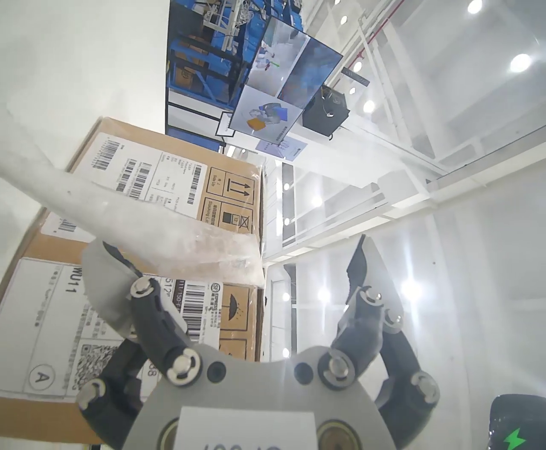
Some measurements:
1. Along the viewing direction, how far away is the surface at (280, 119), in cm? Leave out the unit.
273.8
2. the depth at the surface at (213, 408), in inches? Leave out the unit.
2.0
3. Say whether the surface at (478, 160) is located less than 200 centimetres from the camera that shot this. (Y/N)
N.
